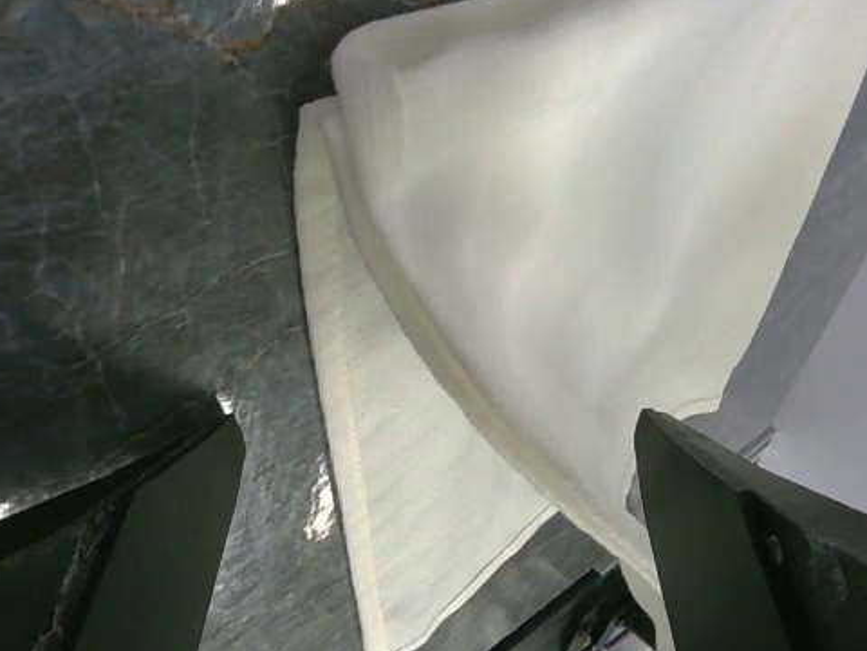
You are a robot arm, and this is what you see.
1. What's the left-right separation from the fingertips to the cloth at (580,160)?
3.7cm to the right
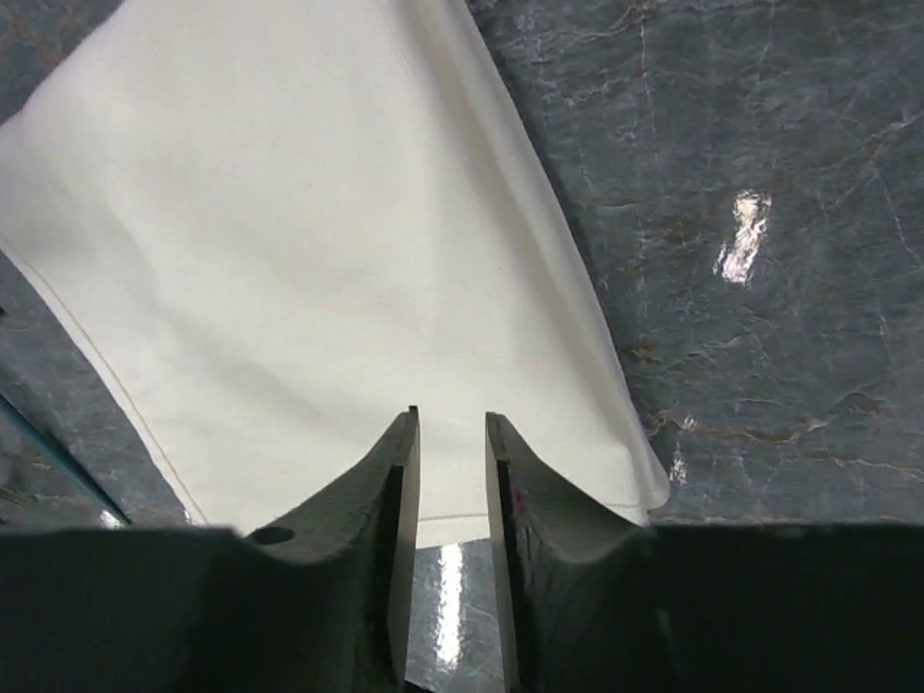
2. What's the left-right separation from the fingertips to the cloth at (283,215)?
6.6cm to the left
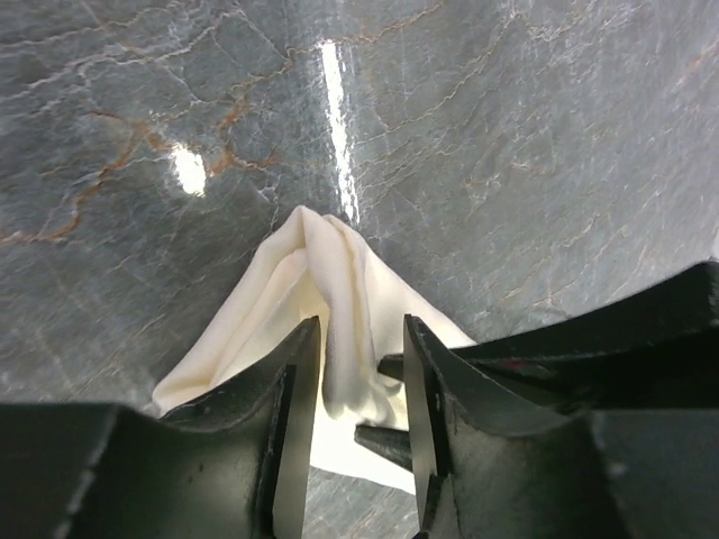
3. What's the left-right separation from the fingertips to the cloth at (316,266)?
1.6cm to the left
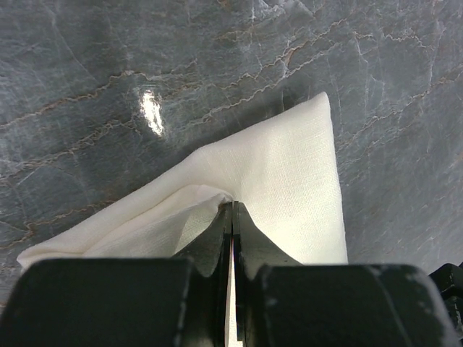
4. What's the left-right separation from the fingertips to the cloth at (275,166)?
2.3cm to the right
